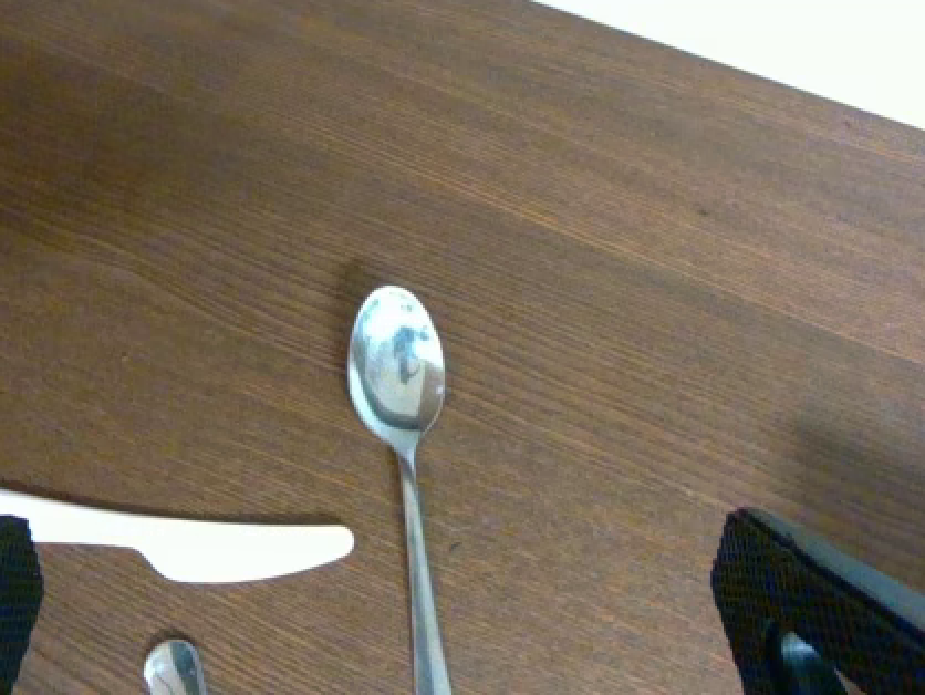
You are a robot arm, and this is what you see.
<question>how far do I still have to push forward to be even with the spoon at (397, 359)
[a] 26 cm
[b] 18 cm</question>
<answer>b</answer>
<question>What distance along the pointing axis separates the jaws from the white plastic knife at (200, 552)?
[a] 23 cm
[b] 13 cm
[c] 8 cm
[d] 40 cm</question>
<answer>b</answer>
<question>The white plastic knife at (200, 552) is on the left or the right of the end effector?
[a] right
[b] left</question>
<answer>b</answer>
